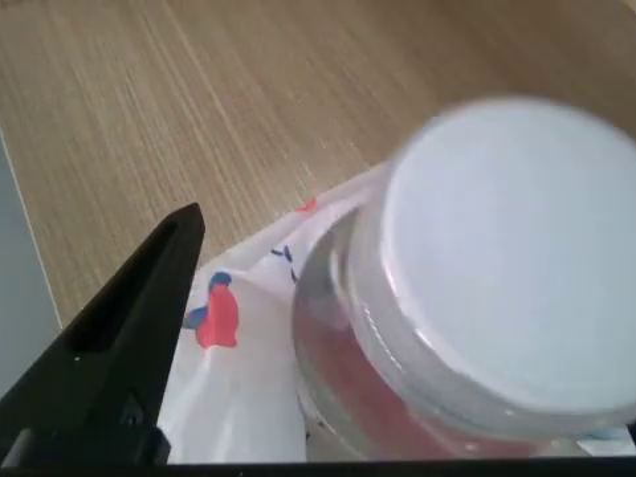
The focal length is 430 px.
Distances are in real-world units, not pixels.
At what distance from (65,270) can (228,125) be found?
4.12 inches

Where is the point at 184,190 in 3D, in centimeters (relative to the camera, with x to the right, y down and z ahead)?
(-6.6, -2.4, 21.4)

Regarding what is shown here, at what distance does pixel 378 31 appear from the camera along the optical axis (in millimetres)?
253

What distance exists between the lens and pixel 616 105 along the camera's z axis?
230mm

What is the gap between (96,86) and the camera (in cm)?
24.1

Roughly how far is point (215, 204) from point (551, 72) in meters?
0.201

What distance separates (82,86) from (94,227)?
8.9 cm

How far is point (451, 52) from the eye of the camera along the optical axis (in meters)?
0.246

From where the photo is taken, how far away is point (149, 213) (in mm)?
209

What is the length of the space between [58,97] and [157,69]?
0.054 metres

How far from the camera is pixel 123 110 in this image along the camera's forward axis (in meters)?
0.234

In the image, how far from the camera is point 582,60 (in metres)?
0.243

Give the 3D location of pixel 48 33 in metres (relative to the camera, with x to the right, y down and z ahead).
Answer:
(-0.159, -0.121, 0.258)

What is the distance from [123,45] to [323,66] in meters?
0.117

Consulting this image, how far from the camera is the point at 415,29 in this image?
9.98 inches

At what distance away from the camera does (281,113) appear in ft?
0.758

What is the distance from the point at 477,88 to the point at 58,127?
0.226 m

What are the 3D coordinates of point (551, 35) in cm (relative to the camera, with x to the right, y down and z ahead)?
(14.0, -12.2, 25.2)
